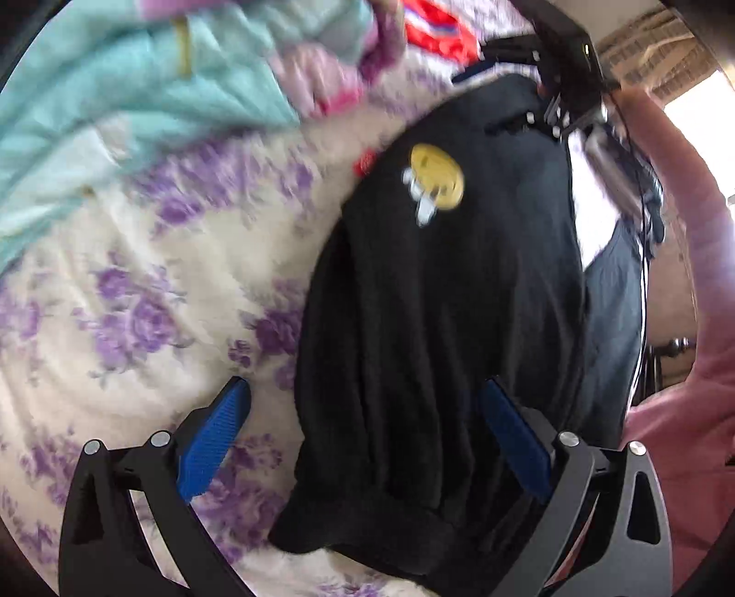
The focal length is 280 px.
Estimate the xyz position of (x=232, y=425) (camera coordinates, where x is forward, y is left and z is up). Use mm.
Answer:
(83, 45, -42)

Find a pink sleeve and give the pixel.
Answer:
(714, 279)

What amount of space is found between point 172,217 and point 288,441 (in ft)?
0.335

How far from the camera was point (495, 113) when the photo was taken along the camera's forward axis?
196 mm

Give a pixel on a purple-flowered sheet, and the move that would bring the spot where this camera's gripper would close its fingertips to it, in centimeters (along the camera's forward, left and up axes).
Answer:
(138, 321), offset (-5.0, 8.5, 2.7)

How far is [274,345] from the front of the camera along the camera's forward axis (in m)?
0.103

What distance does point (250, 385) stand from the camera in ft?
0.315

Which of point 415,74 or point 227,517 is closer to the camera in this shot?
point 227,517

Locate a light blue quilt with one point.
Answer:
[129,100]

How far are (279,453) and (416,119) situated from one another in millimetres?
210

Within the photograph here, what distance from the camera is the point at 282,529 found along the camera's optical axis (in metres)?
0.085

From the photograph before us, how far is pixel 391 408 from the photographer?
11.8 centimetres

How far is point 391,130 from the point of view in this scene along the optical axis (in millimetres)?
151

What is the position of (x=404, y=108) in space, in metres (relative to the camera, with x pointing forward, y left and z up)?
(0.164, -0.028, 0.135)

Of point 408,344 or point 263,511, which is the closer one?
point 263,511

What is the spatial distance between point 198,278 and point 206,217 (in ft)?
0.087

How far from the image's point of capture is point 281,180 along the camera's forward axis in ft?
0.385

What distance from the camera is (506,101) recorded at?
19.3 cm

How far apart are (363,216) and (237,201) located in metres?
0.058

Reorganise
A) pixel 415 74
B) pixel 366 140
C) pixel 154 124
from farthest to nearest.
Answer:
1. pixel 415 74
2. pixel 366 140
3. pixel 154 124
